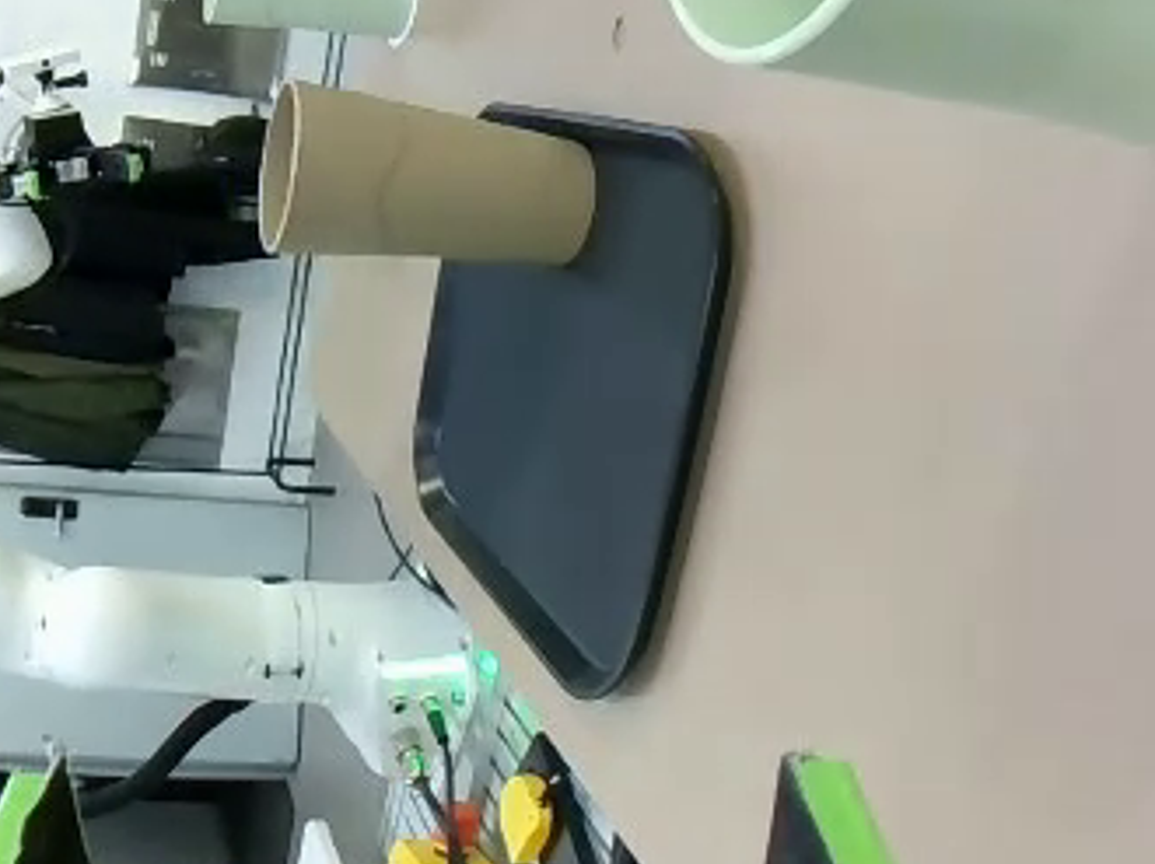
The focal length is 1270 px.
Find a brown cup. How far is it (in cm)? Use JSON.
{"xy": [369, 173], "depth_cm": 58.3}
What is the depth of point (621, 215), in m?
0.60
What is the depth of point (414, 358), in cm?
91.7
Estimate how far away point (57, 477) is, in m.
4.46
